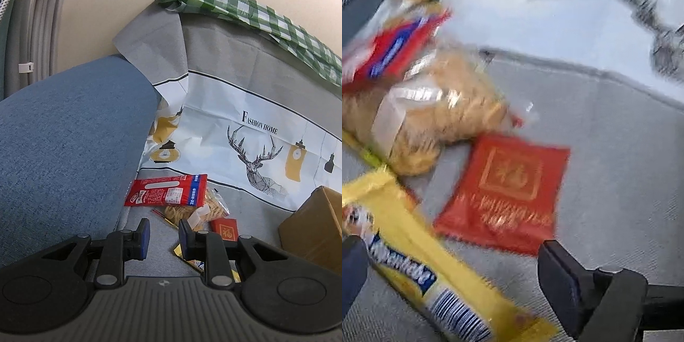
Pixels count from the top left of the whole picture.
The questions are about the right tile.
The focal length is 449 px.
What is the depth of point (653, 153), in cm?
25.1
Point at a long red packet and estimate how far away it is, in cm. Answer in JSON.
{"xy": [368, 60], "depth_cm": 23.2}
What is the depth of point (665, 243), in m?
0.204
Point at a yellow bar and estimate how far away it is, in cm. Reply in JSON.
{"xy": [421, 261], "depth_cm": 17.5}
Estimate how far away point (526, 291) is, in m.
0.186
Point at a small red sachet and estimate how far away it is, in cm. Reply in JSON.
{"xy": [508, 190], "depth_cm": 21.6}
